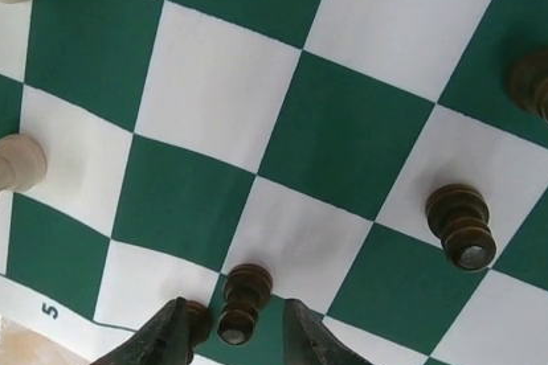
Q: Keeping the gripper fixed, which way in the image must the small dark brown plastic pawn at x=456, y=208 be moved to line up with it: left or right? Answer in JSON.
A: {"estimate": "left"}
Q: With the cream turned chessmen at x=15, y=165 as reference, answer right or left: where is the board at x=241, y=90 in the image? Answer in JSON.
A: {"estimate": "right"}
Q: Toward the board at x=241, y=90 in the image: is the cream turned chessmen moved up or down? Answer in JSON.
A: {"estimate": "up"}
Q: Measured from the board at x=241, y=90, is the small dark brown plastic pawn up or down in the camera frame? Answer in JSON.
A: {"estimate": "down"}
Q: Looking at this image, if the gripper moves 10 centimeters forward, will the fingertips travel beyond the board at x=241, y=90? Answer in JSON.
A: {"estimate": true}
